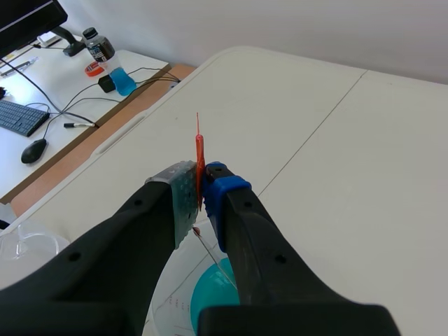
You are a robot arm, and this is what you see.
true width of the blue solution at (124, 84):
6.0 cm
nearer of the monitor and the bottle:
the bottle
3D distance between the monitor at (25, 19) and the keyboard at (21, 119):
39.3 cm
